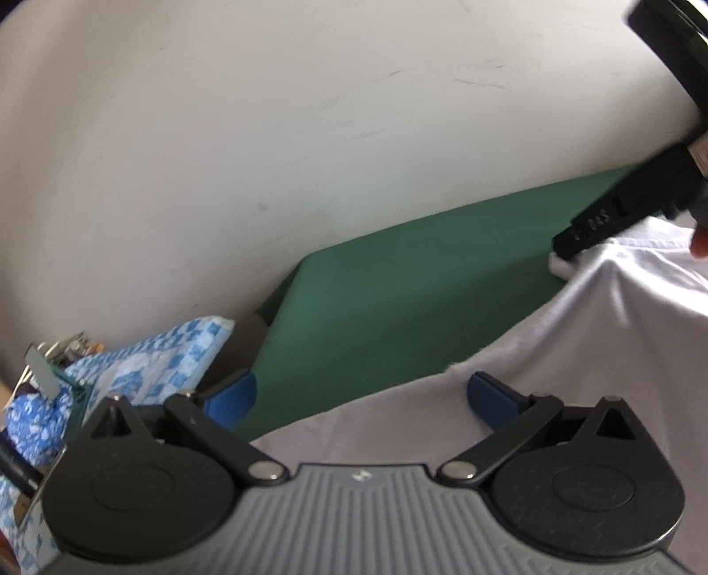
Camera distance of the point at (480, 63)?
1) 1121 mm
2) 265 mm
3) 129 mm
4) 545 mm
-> 2) 265 mm
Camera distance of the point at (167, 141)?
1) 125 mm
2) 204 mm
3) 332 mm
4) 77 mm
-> 3) 332 mm
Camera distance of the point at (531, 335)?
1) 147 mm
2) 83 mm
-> 1) 147 mm
